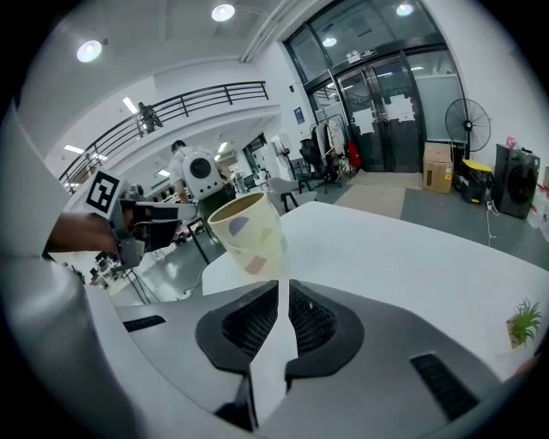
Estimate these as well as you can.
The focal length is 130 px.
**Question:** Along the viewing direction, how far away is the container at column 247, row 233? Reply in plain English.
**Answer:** The camera sees the container at column 247, row 233 at a depth of 29 cm.

